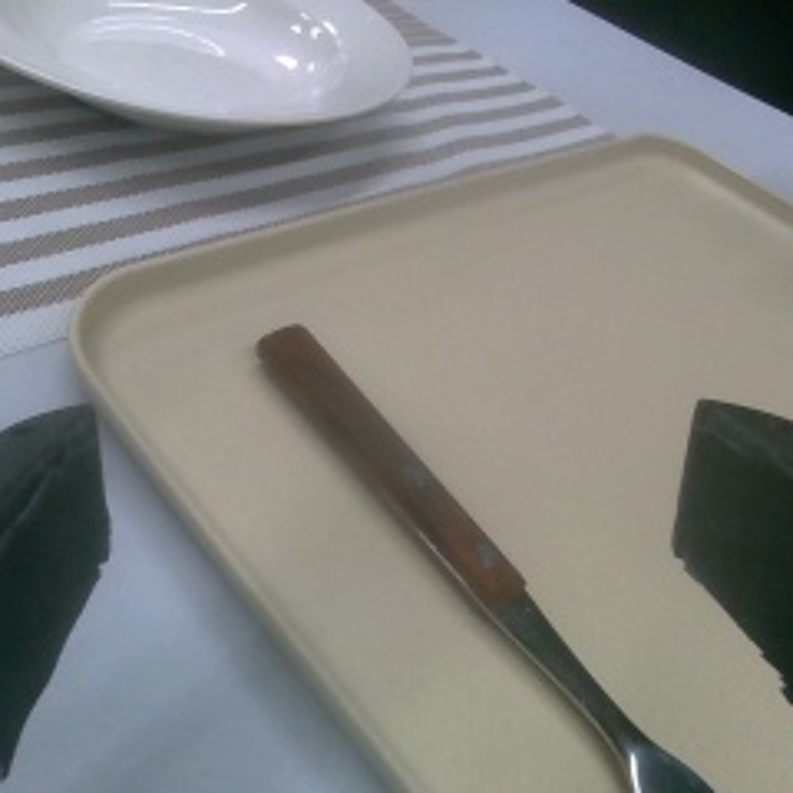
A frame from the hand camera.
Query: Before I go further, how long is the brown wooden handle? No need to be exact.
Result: The real-world length of the brown wooden handle comes to approximately 10cm.
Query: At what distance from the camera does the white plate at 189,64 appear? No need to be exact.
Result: Looking through the camera, the white plate at 189,64 is about 34cm away.
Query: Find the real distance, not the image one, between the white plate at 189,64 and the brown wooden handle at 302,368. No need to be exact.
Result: The distance from the white plate at 189,64 to the brown wooden handle at 302,368 is 21cm.
